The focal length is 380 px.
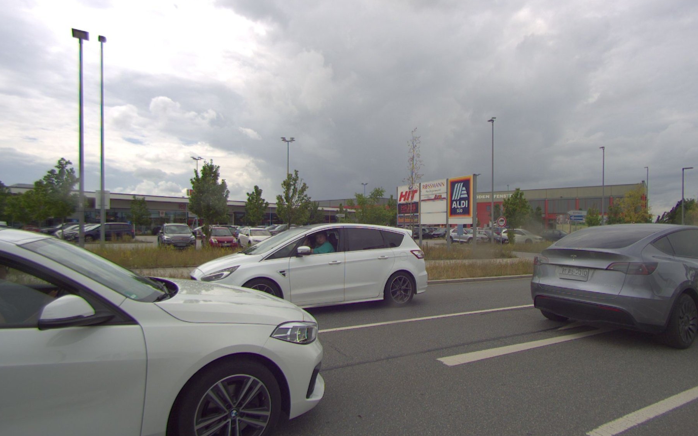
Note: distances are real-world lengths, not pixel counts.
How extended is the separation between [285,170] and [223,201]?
14.1 feet

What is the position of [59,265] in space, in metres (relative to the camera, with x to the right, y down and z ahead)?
(-1.62, 0.26, 2.14)

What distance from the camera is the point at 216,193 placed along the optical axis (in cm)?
2100

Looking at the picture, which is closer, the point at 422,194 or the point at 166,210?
the point at 422,194

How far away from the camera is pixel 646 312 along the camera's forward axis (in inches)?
181

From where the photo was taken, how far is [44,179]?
29.2m

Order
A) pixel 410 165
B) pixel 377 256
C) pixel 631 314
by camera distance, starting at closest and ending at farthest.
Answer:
pixel 631 314 → pixel 377 256 → pixel 410 165

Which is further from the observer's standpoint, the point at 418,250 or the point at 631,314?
the point at 418,250

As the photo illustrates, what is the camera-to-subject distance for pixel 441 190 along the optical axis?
24364 millimetres

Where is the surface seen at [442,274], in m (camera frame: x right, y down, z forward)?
(2.03, 1.17, 8.17)

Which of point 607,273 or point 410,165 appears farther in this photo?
point 410,165

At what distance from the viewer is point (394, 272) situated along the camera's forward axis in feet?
24.4

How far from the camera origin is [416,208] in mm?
26619

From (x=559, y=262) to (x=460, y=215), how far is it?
1772cm

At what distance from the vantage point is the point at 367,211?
18015mm

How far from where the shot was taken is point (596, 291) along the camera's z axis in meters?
4.98

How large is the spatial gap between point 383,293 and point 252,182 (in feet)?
126

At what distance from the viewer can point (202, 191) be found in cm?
2064

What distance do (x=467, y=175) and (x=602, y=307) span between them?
715 inches

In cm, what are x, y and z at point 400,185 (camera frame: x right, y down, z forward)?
(384, -234, 2844)

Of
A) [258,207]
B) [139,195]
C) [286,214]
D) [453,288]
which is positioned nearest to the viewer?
[453,288]

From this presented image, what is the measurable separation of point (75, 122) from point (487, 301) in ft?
43.1

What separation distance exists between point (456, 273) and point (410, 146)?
10133 millimetres
